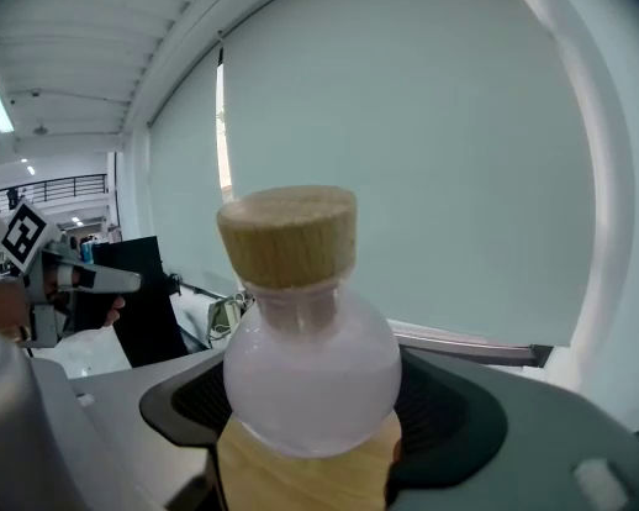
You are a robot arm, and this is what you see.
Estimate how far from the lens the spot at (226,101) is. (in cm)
92.4
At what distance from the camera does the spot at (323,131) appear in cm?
69.2
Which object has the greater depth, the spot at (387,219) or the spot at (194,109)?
spot at (194,109)
